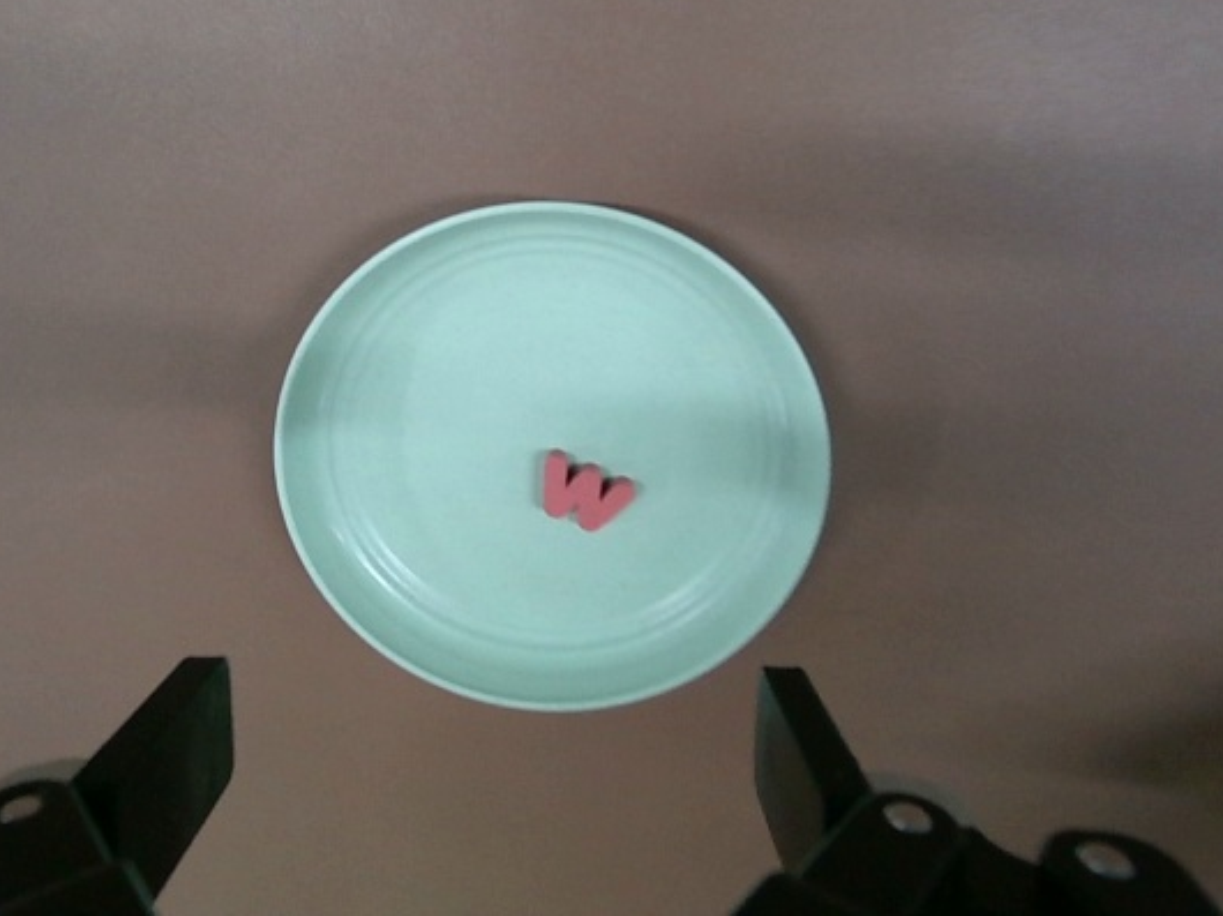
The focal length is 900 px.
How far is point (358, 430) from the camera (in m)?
0.341
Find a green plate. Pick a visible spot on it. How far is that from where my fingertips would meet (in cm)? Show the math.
Where the fingertips would meet: at (495, 710), depth: about 16.4 cm
Green plate: at (515, 333), depth: about 32.8 cm
Ahead = object depth - fingertip depth = 32.8 - 16.4 = 16.4 cm
Right of the fingertips: about -0.3 cm
Down from the fingertips: about -7.6 cm
Distance = sqrt(ahead^2 + right^2 + down^2) = sqrt(16.4^2 + (-0.3)^2 + (-7.6)^2) = 18.1 cm
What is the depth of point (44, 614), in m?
0.386
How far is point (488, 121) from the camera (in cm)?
31.0
